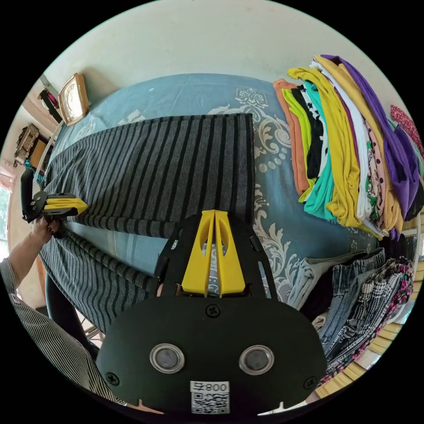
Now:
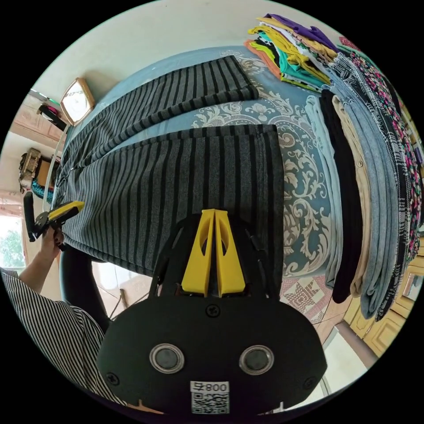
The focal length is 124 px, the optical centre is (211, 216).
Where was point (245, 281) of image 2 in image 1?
on the gripper
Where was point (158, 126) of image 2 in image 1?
[126, 239]
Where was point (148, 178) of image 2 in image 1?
[121, 306]
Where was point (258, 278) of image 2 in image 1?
on the gripper
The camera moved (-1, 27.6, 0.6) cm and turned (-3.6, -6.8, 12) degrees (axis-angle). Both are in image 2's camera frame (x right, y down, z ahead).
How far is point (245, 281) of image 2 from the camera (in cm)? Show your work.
Match in image 1: it moves with the camera, so can't triangulate
Depth by eye ~ 6.3 cm
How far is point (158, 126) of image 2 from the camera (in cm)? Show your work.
Match in image 1: (126, 239)
Lens distortion: too large to triangulate
Depth by eye ~ 23.4 cm
